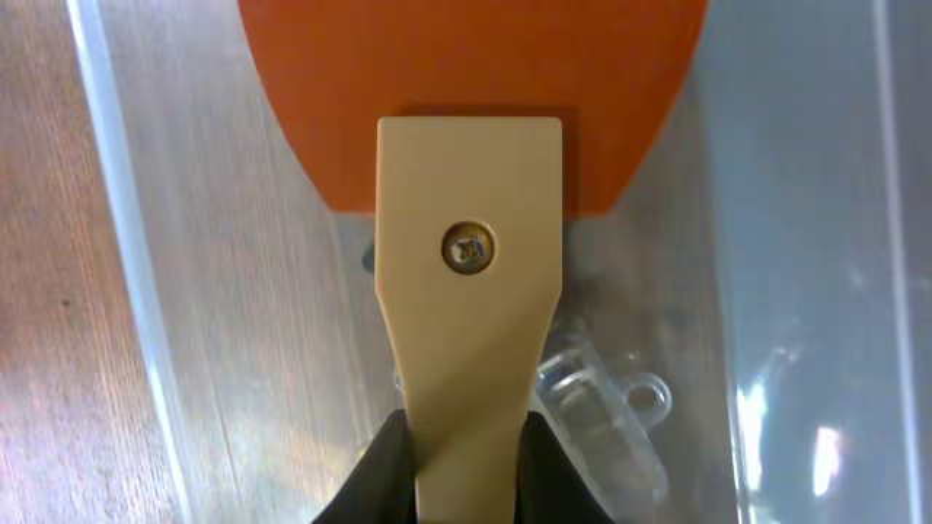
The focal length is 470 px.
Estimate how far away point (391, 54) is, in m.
0.076
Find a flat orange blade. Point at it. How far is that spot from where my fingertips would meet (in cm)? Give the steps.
Where the fingertips would meet: pixel (460, 433), depth ≈ 9.5 cm
Flat orange blade: pixel (466, 88), depth ≈ 7.7 cm
Ahead = object depth - fingertip depth = 7.7 - 9.5 = -1.8 cm
Right of the fingertips ≈ 0.1 cm
Down from the fingertips ≈ -6.3 cm
Total distance = sqrt(ahead^2 + right^2 + down^2) = sqrt((-1.8)^2 + 0.1^2 + (-6.3)^2) = 6.6 cm
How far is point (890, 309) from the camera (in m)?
0.193
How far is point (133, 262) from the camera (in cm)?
22.0
